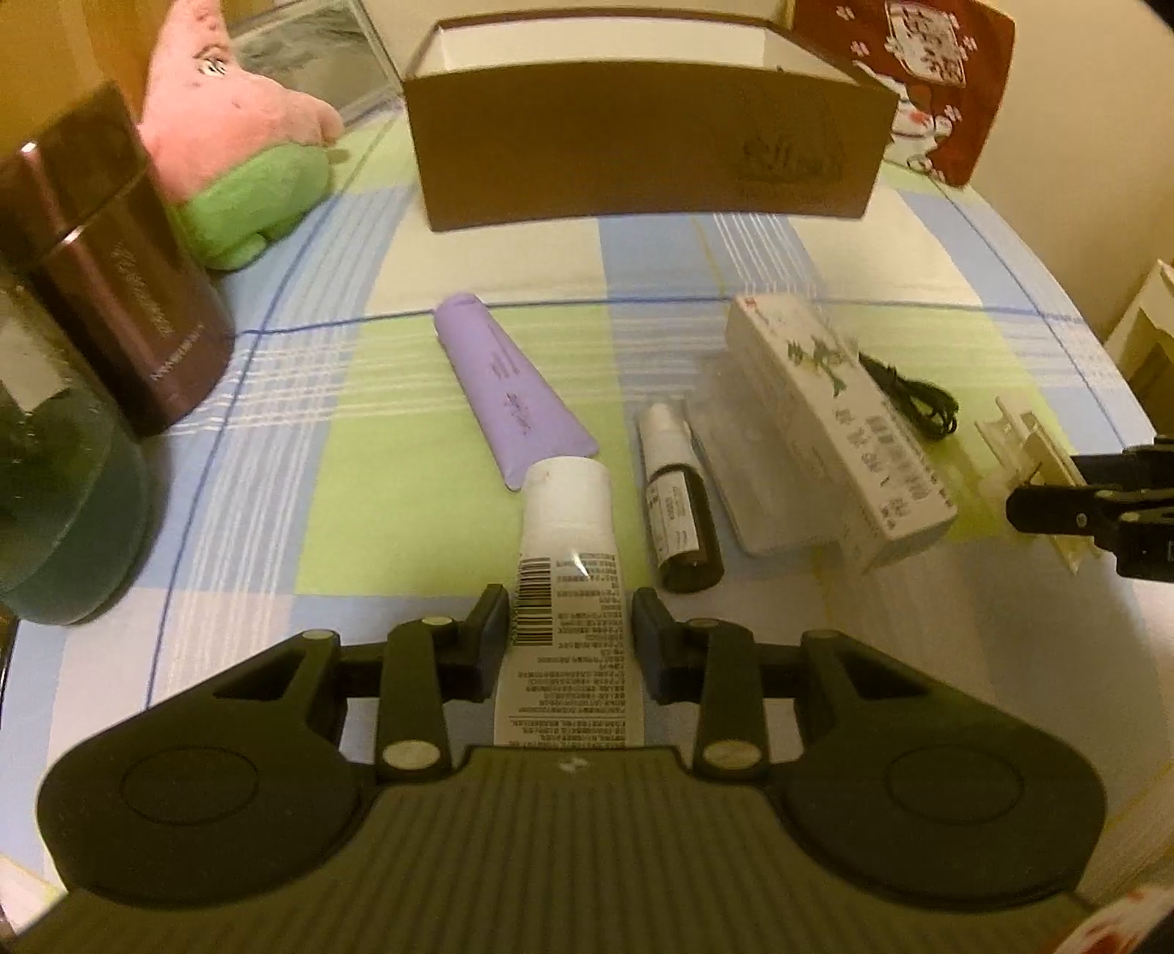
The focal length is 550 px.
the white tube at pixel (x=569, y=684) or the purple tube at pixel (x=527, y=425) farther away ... The purple tube
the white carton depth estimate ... 18 centimeters
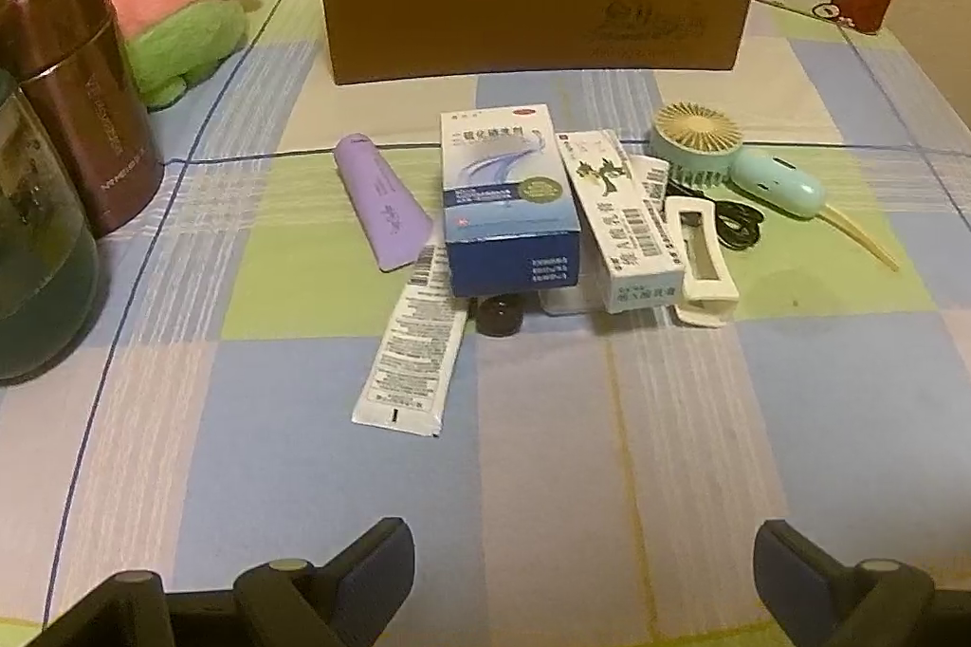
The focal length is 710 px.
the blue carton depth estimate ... 34 centimeters
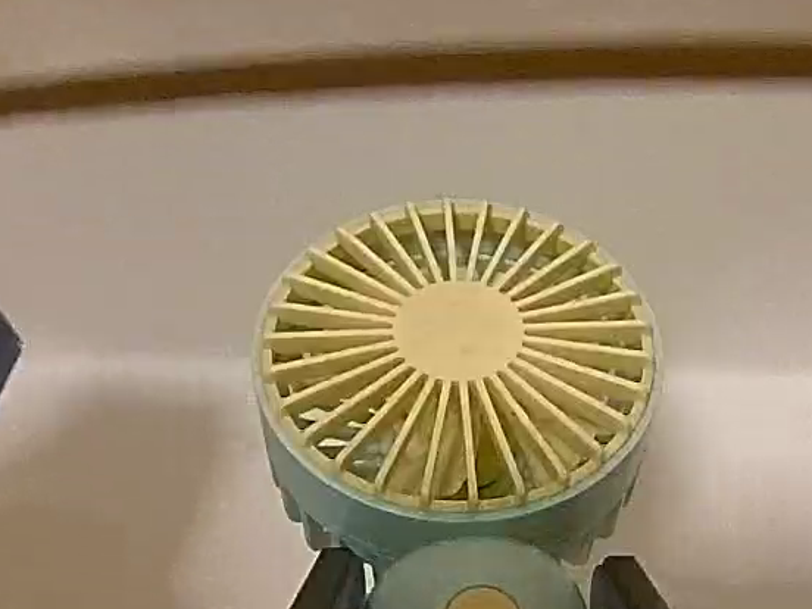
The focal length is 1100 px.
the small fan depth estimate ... 15 centimeters
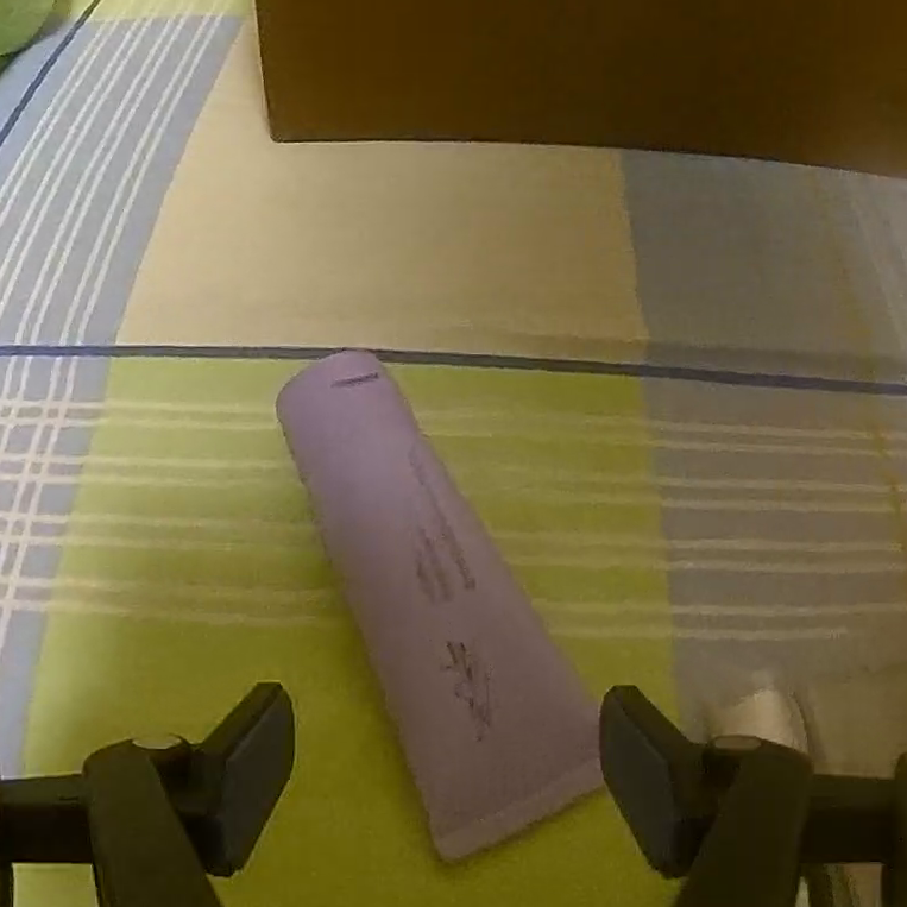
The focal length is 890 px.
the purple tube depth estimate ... 18 centimeters
